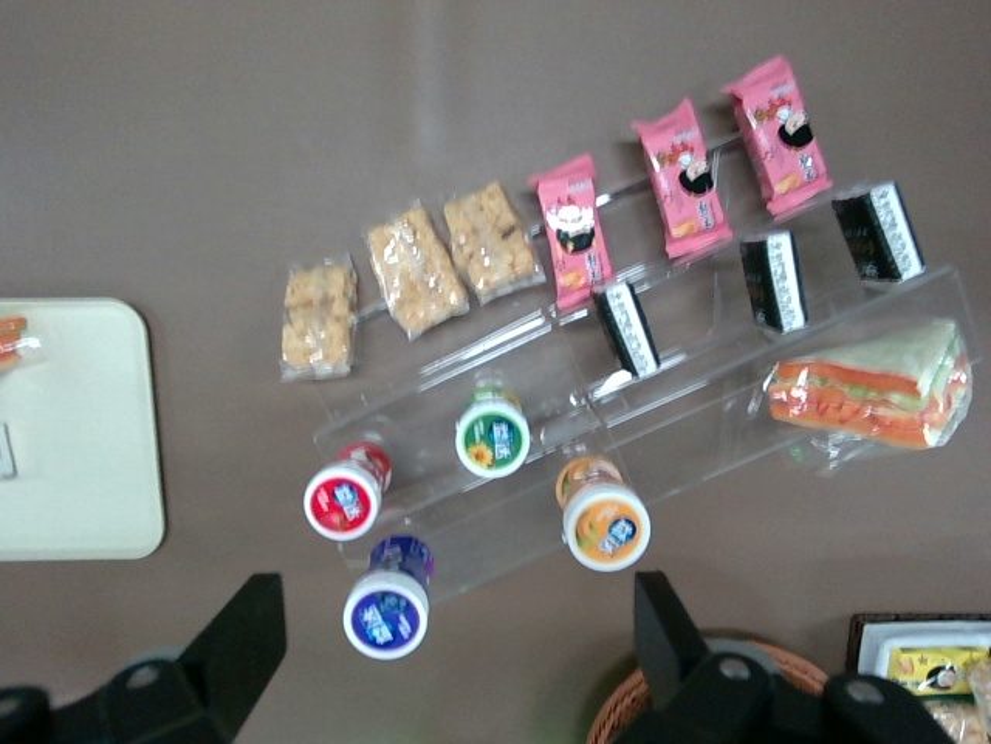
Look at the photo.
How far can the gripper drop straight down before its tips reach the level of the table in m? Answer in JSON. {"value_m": 0.449}
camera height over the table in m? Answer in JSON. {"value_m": 0.594}
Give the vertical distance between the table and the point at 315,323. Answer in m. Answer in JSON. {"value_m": 0.044}
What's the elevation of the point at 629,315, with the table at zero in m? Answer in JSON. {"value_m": 0.140}
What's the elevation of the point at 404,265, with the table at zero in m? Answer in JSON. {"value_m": 0.031}
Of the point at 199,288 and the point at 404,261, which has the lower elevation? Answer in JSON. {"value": "point at 199,288"}
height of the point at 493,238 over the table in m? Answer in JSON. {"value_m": 0.036}
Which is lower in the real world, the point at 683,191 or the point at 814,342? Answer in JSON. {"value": "point at 683,191"}
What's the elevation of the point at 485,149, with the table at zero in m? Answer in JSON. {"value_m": 0.000}
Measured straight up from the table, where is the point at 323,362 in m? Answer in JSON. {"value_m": 0.055}
